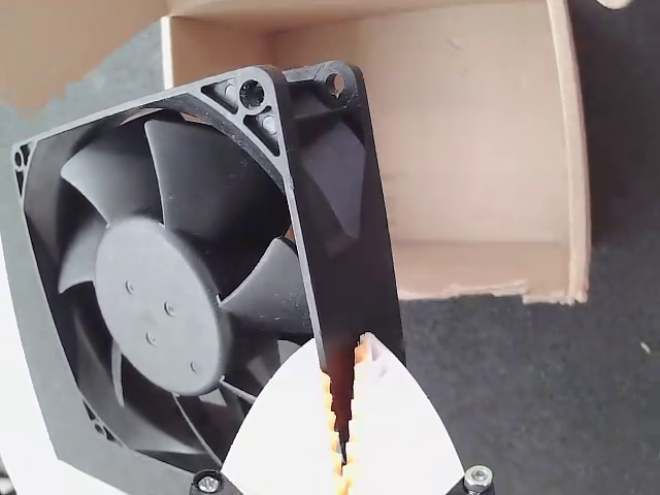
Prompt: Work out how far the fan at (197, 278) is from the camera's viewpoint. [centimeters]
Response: 15.7

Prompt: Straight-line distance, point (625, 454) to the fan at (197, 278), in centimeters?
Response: 25.3

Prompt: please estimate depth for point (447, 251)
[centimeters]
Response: 28.3

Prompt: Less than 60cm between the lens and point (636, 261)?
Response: Yes

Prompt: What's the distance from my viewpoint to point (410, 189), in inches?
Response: 11.6

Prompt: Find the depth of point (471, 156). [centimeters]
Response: 27.7

